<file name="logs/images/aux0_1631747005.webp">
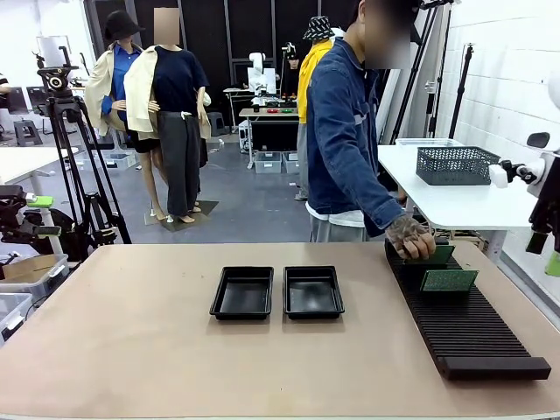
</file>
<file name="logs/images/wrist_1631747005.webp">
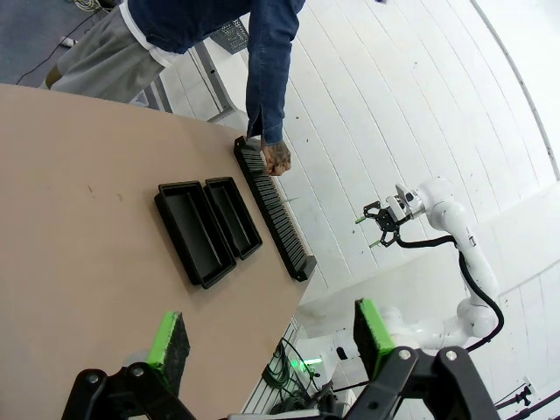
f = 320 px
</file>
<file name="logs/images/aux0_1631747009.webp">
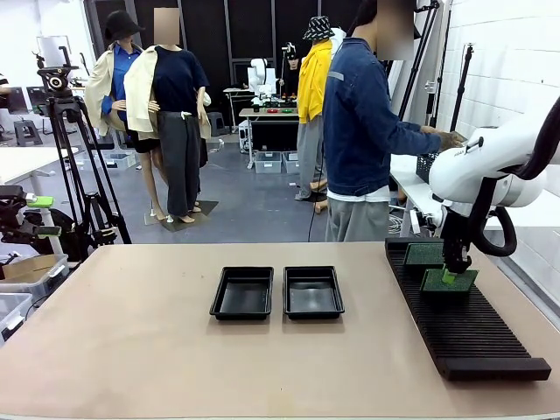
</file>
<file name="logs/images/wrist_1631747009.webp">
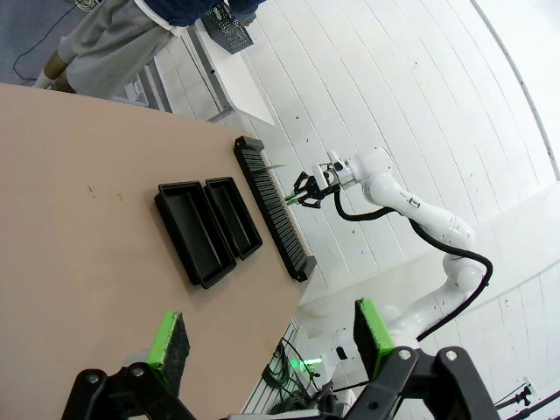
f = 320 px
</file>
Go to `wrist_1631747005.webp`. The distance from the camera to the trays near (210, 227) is 62.1 cm.
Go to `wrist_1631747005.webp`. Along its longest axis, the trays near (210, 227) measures 19.2 cm.
